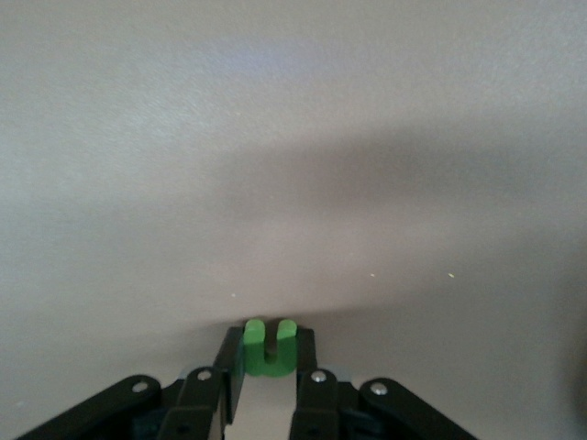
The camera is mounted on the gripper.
the depth at the spot at pixel (318, 329)?
0.162 m
Depth of the spot at pixel (263, 232) from the viewer?
0.154 m
Find the depth of the spot at pixel (5, 159).
0.154 m
Identify whichever of the spot at pixel (152, 414) and the spot at pixel (272, 50) lies farther from the camera.
The spot at pixel (272, 50)
Report the depth value at the spot at pixel (562, 79).
0.133 m
